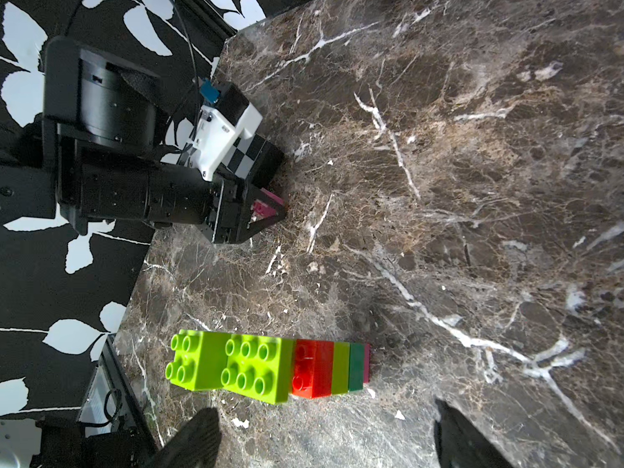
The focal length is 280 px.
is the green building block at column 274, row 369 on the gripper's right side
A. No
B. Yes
A
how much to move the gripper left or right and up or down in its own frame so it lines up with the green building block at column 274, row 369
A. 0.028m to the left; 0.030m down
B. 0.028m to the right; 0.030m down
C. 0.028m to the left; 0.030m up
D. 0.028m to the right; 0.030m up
A
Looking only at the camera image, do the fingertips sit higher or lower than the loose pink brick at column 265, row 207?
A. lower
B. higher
A
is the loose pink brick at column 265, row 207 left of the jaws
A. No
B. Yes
B
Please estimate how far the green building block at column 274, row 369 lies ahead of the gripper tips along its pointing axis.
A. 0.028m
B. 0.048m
B
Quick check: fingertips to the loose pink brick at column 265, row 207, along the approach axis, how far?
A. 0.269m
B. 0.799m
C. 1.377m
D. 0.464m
A
